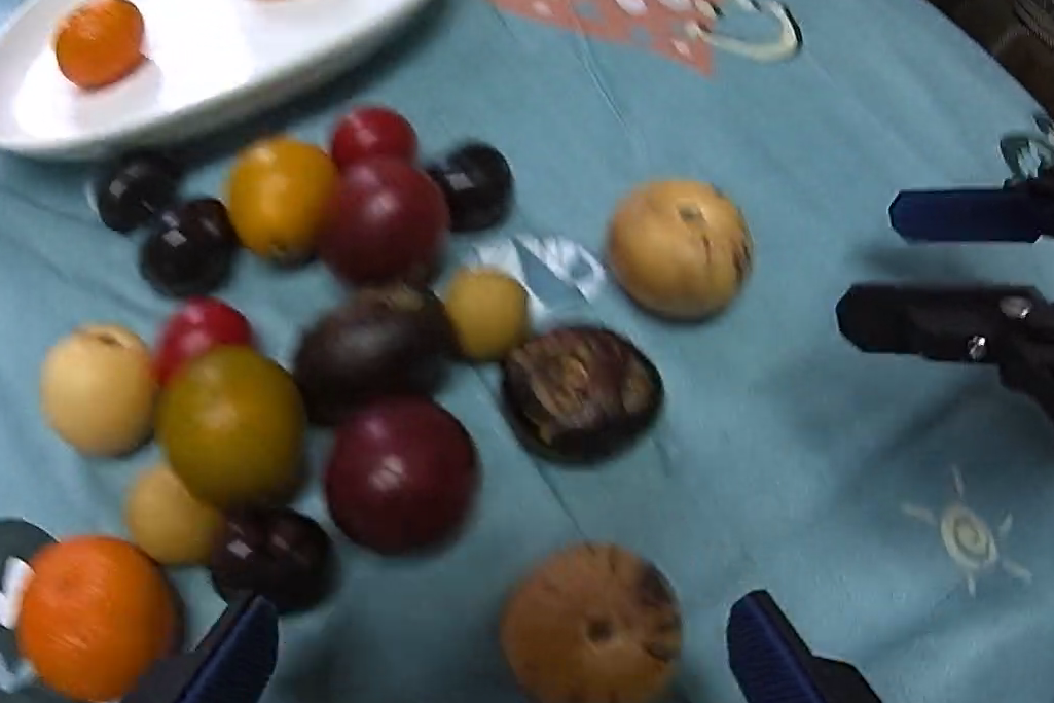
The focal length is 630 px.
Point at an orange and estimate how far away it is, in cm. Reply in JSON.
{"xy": [97, 607], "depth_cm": 12.4}
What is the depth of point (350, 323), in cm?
15.1
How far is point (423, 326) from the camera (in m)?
0.15
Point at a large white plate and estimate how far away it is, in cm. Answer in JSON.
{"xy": [228, 55], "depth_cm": 23.3}
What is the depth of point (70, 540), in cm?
13.5
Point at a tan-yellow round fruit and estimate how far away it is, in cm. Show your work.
Location: (485, 306)
Edge pixels: (474, 268), (505, 354)
Apparent span = √((505 − 474)² + (354 − 268)²) = 91 px
True span ≈ 2.6 cm
Distance from the camera = focal length × true span ÷ apparent span = 630 × 2.6 ÷ 91 = 18.0 cm
